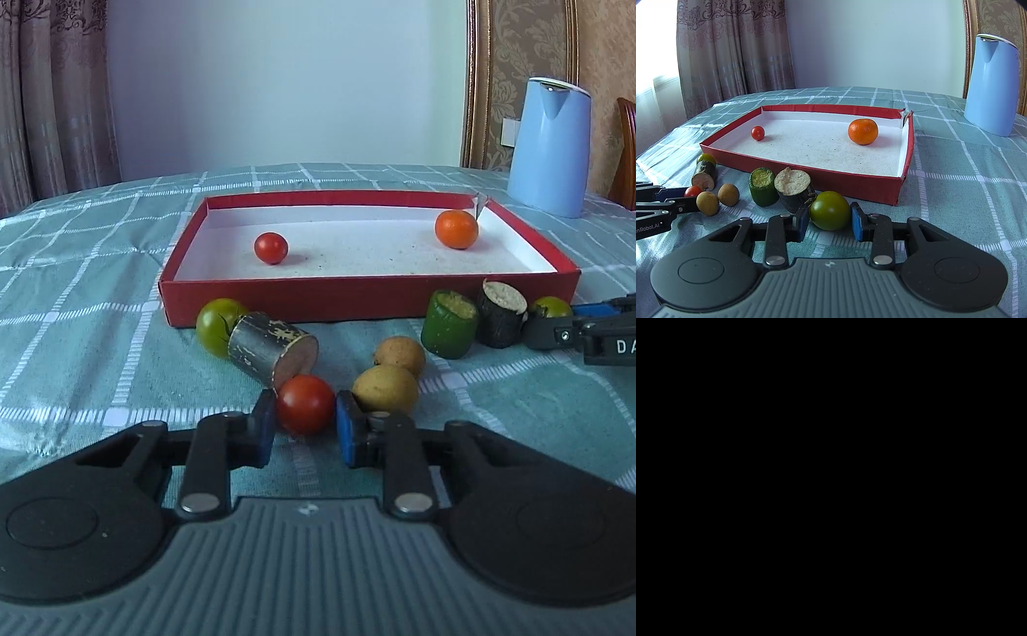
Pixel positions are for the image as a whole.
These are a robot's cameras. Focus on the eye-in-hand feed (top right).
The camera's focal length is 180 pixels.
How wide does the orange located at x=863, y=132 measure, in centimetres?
4.5 cm

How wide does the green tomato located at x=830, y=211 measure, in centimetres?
3.0 cm

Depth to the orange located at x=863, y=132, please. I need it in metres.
0.254 m

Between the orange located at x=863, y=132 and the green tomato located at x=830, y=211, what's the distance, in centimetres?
15.9 cm

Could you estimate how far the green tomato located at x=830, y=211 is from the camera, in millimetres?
124 mm

